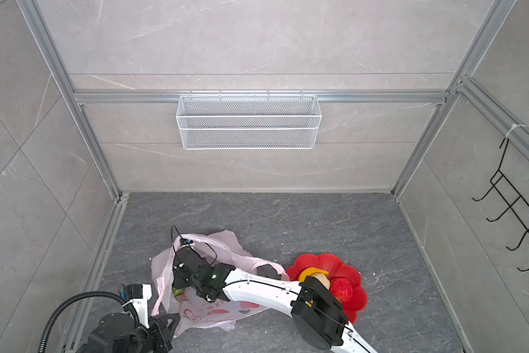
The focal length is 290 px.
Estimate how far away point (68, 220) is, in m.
0.95
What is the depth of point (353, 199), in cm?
121.8
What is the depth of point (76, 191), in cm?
99.8
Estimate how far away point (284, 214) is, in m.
1.16
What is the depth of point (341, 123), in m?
1.03
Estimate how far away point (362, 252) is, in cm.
105.3
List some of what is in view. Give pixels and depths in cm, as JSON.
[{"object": "white wire mesh basket", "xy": [288, 124], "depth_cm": 90.6}]
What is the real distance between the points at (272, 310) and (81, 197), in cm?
75.1
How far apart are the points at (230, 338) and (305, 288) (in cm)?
37.2
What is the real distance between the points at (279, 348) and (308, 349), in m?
0.08
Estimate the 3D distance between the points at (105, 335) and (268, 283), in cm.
31.7
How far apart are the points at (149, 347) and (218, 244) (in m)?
0.31
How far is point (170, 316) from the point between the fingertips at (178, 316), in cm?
3.3
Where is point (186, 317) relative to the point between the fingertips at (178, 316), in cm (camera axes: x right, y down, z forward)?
0.5, 2.6, 6.6
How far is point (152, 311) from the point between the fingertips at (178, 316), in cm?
7.2
